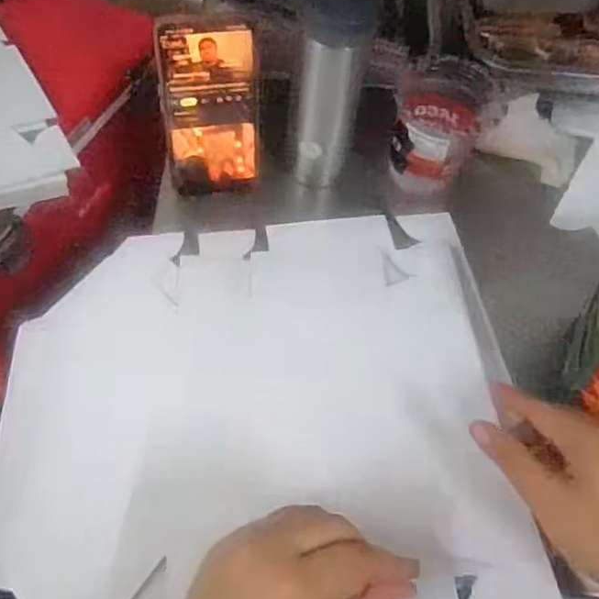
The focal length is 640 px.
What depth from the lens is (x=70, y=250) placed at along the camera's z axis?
0.662 meters

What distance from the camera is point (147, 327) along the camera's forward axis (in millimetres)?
495

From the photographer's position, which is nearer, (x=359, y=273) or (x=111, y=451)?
(x=111, y=451)

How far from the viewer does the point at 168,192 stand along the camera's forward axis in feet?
1.833

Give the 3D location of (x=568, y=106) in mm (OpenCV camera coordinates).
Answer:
(264, -191, 630)

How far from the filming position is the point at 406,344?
49.6 cm

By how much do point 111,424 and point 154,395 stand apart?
0.035 m

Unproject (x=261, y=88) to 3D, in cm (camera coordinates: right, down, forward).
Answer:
(-3.1, -17.0, 50.0)

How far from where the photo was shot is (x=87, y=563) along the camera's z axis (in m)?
0.416

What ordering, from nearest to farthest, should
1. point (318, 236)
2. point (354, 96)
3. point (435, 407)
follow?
point (435, 407) < point (354, 96) < point (318, 236)

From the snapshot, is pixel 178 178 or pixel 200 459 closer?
pixel 200 459

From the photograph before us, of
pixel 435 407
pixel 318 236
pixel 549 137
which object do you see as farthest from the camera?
pixel 549 137

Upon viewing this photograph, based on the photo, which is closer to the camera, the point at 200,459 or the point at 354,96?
the point at 200,459

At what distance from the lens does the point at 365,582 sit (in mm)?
338

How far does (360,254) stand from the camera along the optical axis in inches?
21.61

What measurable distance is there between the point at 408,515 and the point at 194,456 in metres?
0.147

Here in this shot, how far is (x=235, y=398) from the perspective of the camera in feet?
1.555

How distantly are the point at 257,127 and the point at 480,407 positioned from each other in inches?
11.01

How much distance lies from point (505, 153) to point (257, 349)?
0.318 m

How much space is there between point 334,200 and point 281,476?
0.912ft

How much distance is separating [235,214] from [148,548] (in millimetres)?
295

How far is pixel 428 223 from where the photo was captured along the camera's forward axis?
1.873 ft

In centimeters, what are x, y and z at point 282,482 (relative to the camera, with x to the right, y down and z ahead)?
(-1.3, 12.0, 44.0)
